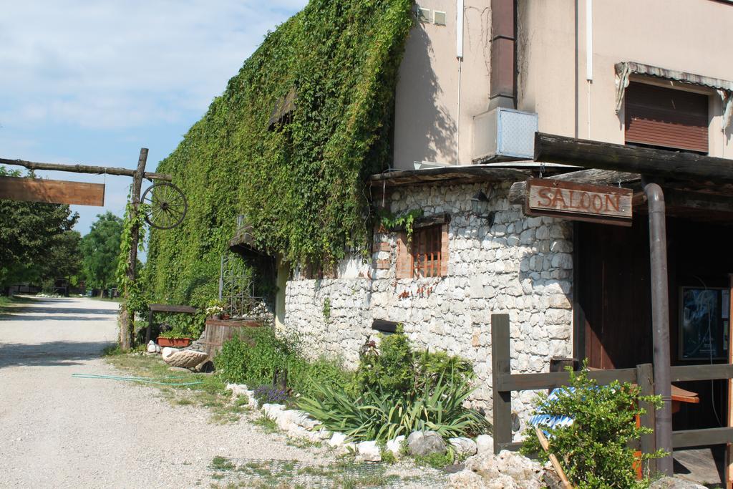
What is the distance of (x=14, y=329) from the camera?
23.7m

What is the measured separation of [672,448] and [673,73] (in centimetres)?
963

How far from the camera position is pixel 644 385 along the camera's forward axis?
557 cm

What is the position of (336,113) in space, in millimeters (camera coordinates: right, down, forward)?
(-556, -2452, 12008)

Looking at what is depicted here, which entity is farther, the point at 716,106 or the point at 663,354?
the point at 716,106

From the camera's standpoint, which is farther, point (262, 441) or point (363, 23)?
point (363, 23)

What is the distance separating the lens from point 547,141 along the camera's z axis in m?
5.49

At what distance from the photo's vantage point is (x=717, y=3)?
13.7 metres

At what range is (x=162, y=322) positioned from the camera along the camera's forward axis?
18.0 metres

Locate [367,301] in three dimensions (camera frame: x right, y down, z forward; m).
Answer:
(0.02, 1.01, 11.27)

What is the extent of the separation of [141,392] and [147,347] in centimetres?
591

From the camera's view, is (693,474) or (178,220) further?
(178,220)

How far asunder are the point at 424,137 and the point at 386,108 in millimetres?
1016

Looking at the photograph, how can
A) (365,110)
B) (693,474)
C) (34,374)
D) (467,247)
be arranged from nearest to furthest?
1. (693,474)
2. (467,247)
3. (365,110)
4. (34,374)

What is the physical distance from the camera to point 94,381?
41.3ft

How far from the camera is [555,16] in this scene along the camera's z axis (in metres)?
12.4

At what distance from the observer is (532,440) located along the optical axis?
5.18 meters

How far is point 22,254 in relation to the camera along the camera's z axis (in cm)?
3161

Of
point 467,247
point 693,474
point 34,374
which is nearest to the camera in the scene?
point 693,474

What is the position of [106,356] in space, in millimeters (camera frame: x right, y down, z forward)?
(-6686, 2888, 16484)

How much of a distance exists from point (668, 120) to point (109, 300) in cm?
7397

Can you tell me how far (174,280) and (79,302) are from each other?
42737 mm

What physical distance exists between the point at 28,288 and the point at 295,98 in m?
78.4
